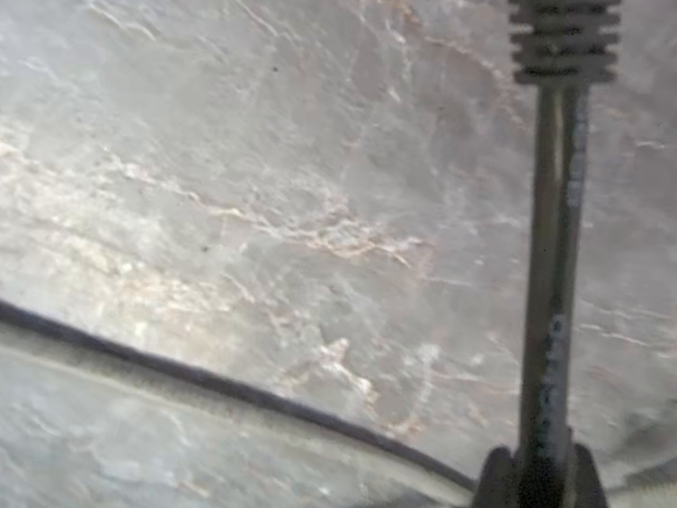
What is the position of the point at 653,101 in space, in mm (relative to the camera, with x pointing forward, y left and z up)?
(154, -88, 40)

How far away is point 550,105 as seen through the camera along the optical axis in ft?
0.210

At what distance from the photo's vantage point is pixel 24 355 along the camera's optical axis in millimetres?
167

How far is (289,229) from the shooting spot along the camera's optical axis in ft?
0.533

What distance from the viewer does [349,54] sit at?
5.75 inches

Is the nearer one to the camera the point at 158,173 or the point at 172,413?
the point at 158,173

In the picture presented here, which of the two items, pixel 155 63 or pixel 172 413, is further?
pixel 172 413

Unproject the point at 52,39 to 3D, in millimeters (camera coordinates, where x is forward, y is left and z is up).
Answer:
(143, 56, 43)

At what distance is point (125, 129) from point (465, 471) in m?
0.131

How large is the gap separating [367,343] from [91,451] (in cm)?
6.7

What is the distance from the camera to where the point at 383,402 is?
7.23 inches

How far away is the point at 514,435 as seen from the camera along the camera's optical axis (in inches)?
7.60

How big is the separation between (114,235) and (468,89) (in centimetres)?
8.7

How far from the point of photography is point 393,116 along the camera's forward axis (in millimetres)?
152

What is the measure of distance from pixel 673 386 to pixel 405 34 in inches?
5.62

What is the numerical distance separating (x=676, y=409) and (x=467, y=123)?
12.5 cm

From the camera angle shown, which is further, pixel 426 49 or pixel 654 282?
pixel 654 282

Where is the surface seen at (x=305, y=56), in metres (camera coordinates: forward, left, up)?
(0.146, 0.007, 0.044)

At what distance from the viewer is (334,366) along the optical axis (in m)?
0.178

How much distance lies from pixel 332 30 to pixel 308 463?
111 mm

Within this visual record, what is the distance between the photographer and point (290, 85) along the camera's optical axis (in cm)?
14.8
